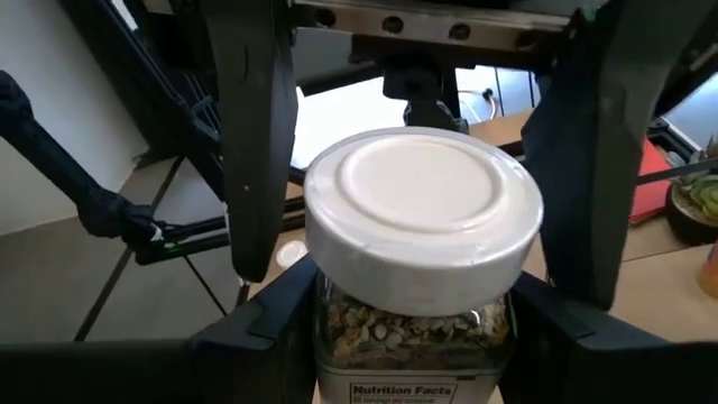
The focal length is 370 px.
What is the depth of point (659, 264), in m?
0.42
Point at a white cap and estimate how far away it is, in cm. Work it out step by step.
Pixel: (424, 207)
Opposite edges: (307, 221), (540, 221)
Size in pixels = 540 - 307 = 233 px
Physical size ≈ 4.1 cm
Depth = focal length * physical size / size in pixels = 370 * 4.1 / 233 = 6.5 cm
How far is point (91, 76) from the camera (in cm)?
257.2
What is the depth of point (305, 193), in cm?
6.9
